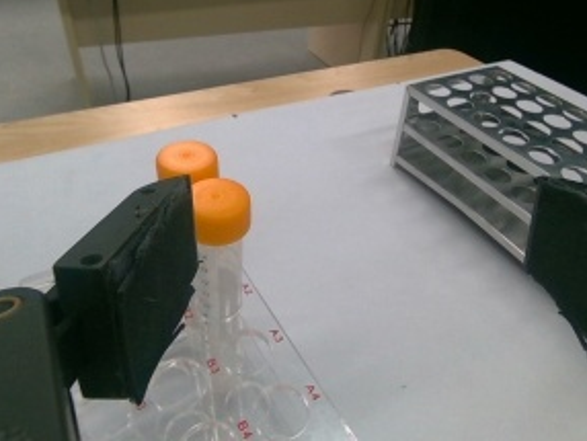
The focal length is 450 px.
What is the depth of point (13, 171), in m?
0.33
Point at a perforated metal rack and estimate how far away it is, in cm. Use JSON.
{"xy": [495, 130], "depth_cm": 28.7}
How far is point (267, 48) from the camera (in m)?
2.30
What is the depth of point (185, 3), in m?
1.41
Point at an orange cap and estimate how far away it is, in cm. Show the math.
Position in the image: (220, 195)
Edges: (221, 179), (221, 245)
Span in pixels = 245 - 179 = 66 px
Actual span ~ 2.1 cm
Distance from the camera = focal length * actual span / span in pixels = 450 * 2.1 / 66 = 14.3 cm
